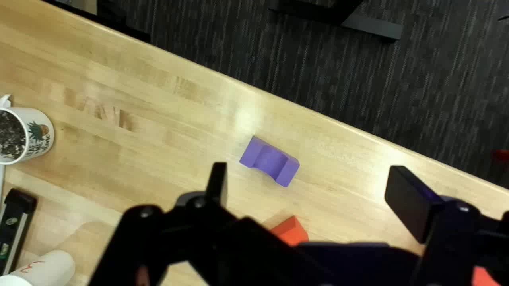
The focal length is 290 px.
Q: Would the purple notched block @ 264,157 make it through a 0.6 inches-wide passage?
A: No
Q: how far is the shorter red block @ 290,232 from the purple notched block @ 264,157 in real life
I need it in inches. Tell me briefly.
A: Approximately 4.4 inches.
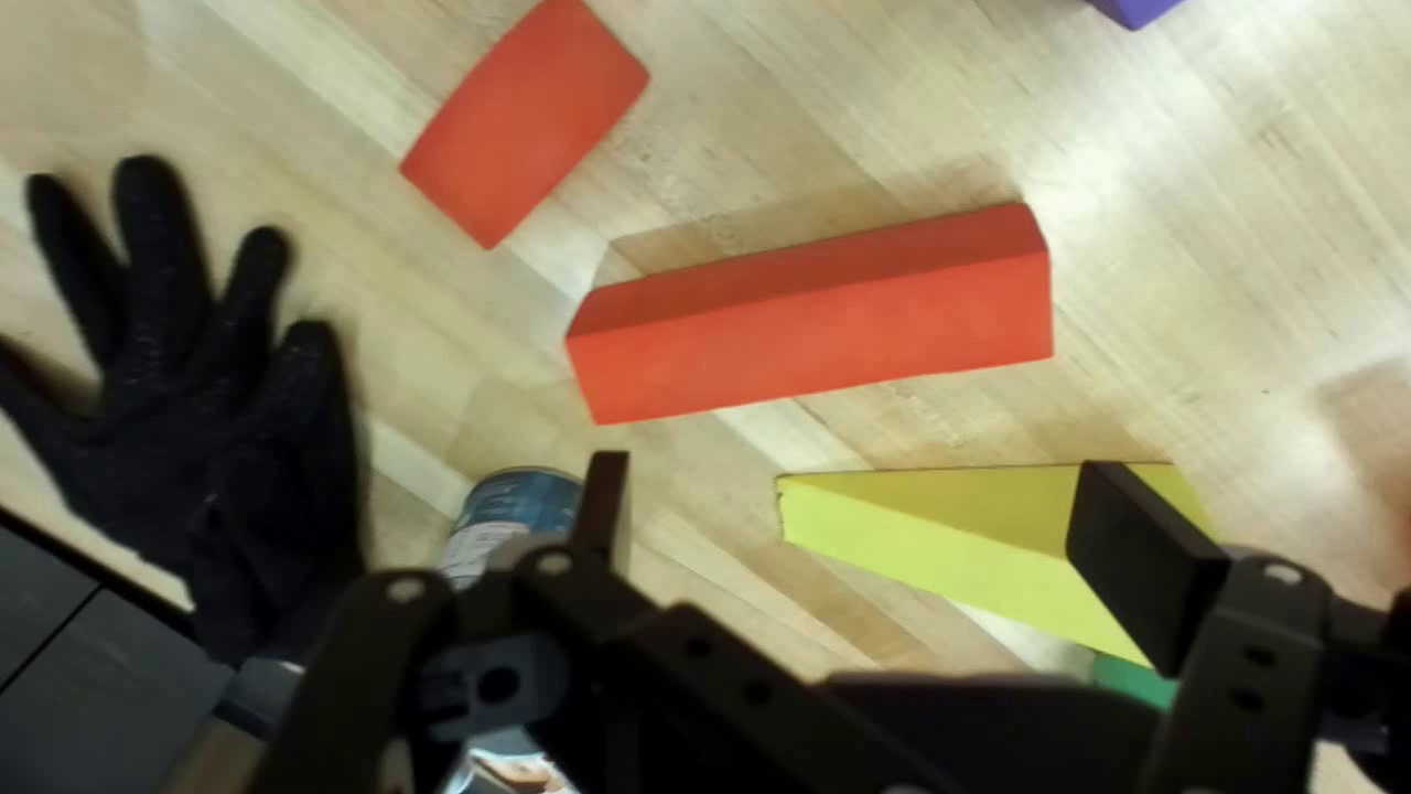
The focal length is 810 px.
Q: Would the long red block @ 913,299 make it through a 3 inches-wide passage?
A: Yes
Q: how far is the long red block @ 913,299 from the yellow triangular block @ 957,530 in real life
I need it in inches. Tell me briefly.
A: Approximately 4.0 inches.
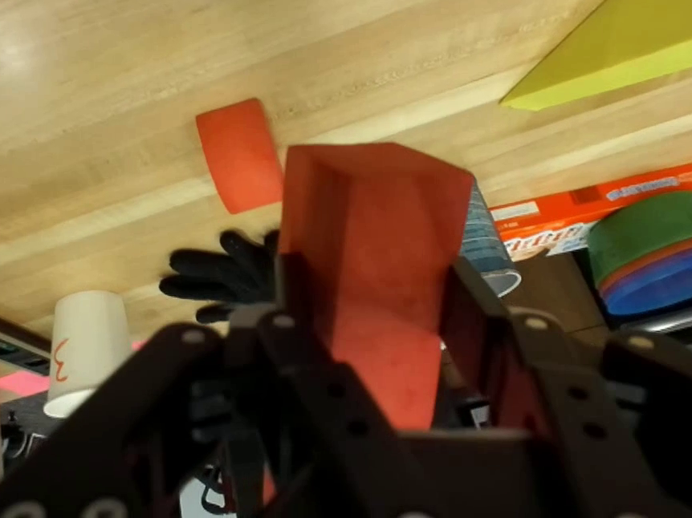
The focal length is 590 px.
Q: Would the red oblong block @ 238,147 make it through a 0.99 inches-wide passage?
A: No
Q: how far is the red oblong block @ 238,147 from the long red block @ 374,196 in real life
I need it in inches. Tell me briefly.
A: Approximately 7.3 inches.
